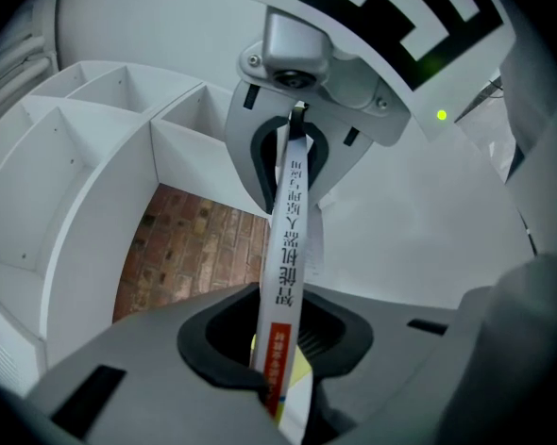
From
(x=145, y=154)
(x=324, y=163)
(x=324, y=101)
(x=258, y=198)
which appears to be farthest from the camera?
(x=145, y=154)

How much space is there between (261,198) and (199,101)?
488 millimetres

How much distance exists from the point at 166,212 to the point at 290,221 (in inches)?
20.08

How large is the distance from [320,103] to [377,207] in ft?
1.019

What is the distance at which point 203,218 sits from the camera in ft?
1.584

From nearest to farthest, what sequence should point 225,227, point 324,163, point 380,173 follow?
point 324,163
point 380,173
point 225,227

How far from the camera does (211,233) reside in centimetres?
48.4

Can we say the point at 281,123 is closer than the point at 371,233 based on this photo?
Yes

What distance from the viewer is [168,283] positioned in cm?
34.9

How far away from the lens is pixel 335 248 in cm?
37.8

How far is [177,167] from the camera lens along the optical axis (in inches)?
11.96

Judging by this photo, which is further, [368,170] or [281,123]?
[368,170]

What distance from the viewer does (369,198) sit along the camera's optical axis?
31.3cm

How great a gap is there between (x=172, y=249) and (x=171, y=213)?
0.413ft

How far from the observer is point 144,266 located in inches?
12.64

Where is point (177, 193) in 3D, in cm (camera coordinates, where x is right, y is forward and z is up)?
(-37.5, 44.8, 10.4)

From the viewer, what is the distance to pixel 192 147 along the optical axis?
254 mm

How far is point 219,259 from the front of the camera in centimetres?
46.9

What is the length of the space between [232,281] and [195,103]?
1.982 ft

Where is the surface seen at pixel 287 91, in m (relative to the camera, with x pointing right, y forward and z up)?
(0.006, 0.058, 0.068)

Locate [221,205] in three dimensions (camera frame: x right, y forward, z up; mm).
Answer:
(-229, 540, 69)

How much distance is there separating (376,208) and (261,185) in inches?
11.97

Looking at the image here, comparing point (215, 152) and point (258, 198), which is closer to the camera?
point (258, 198)
